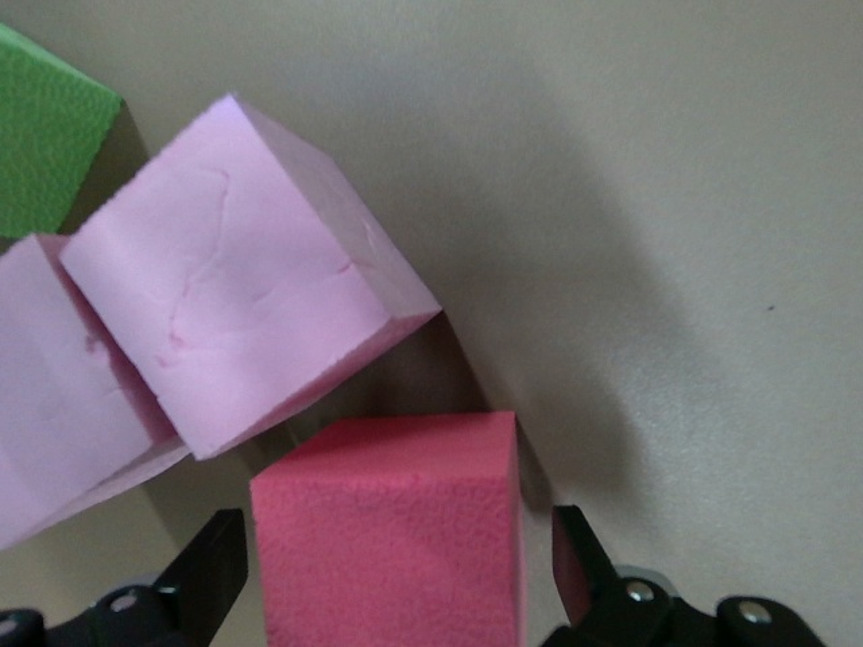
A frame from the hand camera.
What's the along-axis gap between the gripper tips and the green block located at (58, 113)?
Roughly 2 centimeters.
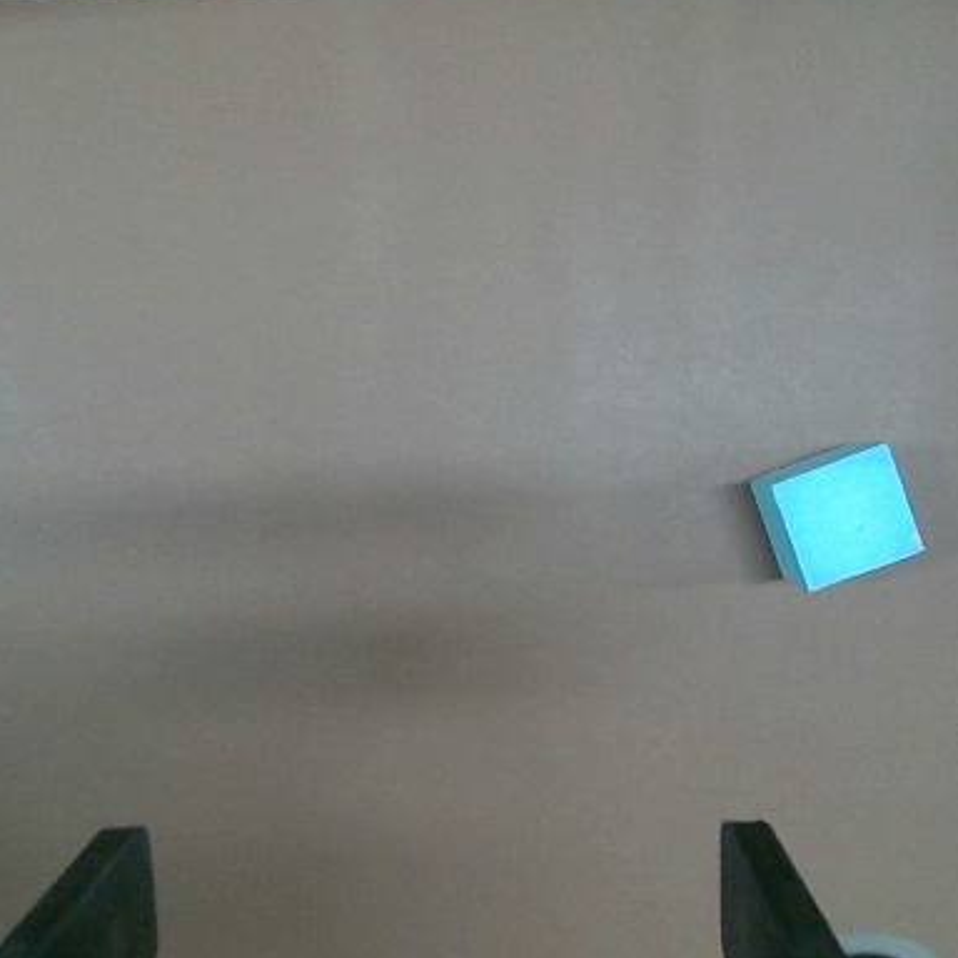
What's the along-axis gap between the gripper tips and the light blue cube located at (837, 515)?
Roughly 32 centimeters.
